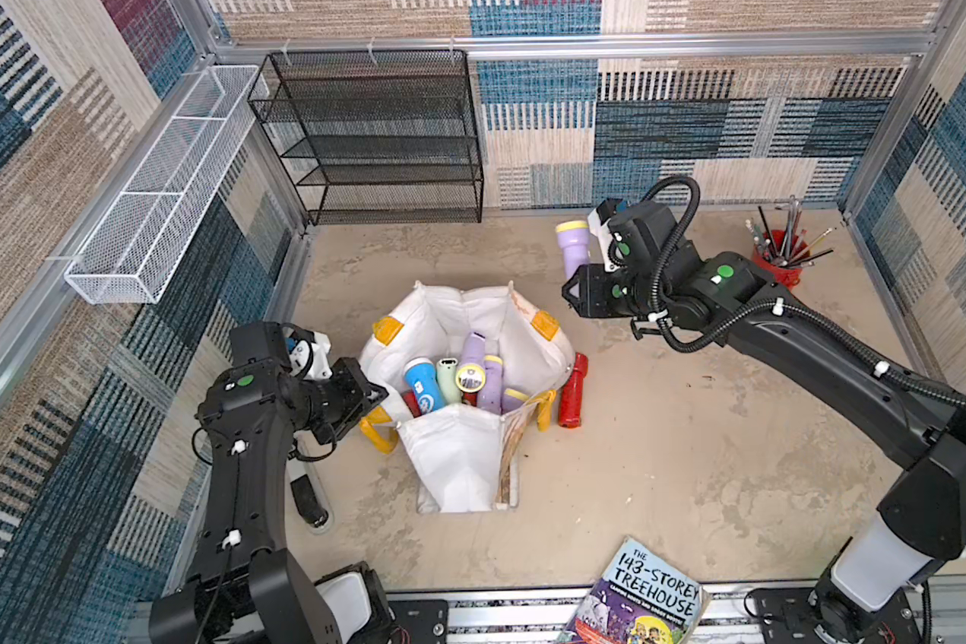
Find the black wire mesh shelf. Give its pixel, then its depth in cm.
(359, 145), 113.2 cm
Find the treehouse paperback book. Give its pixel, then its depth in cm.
(627, 635), 72.4 cm
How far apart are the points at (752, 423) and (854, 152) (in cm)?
61.5
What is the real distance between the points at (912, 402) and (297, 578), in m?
0.489
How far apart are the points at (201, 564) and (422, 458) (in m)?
0.354
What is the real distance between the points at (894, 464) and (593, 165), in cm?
83.6
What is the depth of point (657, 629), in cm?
72.2
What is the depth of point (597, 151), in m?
1.159
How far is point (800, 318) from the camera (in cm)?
51.3
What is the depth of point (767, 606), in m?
0.762
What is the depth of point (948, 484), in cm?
42.6
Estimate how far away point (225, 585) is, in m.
0.410
